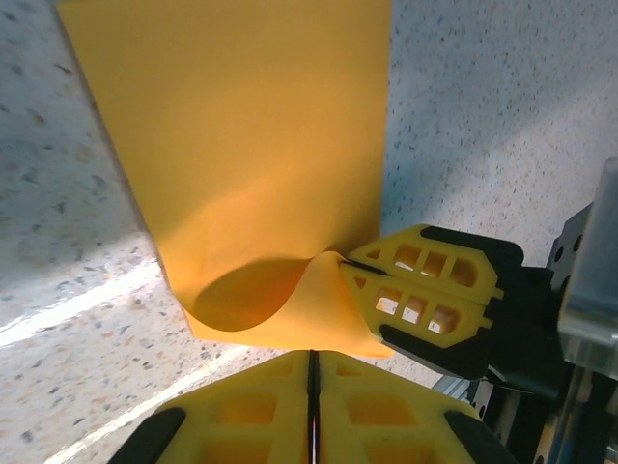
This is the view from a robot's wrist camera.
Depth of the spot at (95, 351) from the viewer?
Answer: 0.112 m
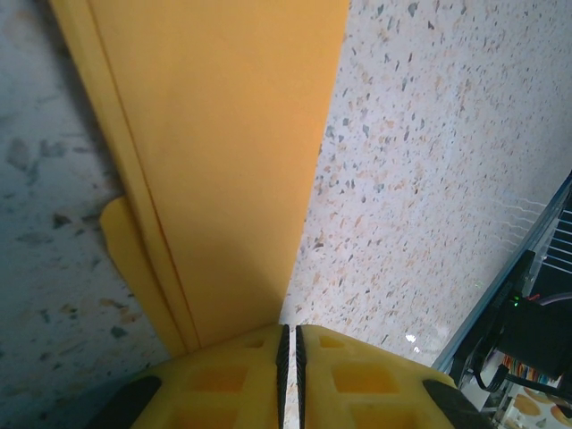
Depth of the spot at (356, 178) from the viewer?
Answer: 0.096 m
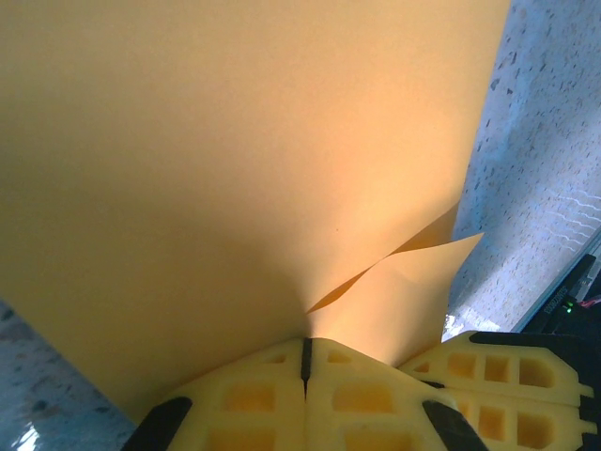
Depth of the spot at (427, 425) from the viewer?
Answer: 0.055 m
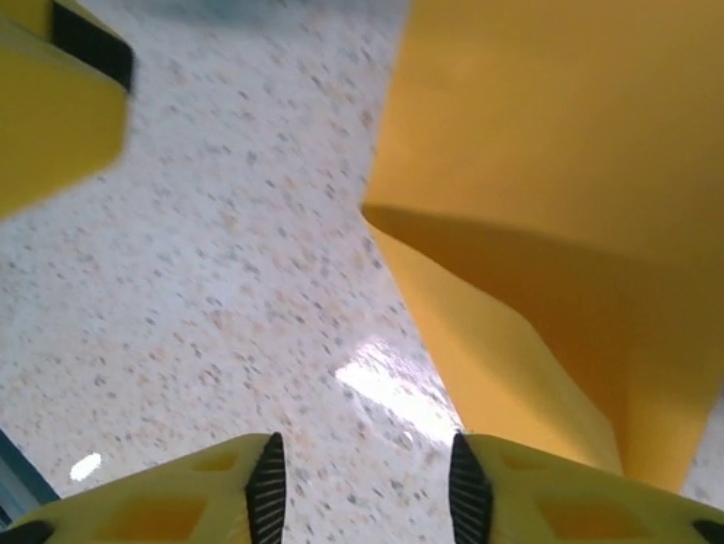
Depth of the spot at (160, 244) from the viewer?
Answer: 0.222 m
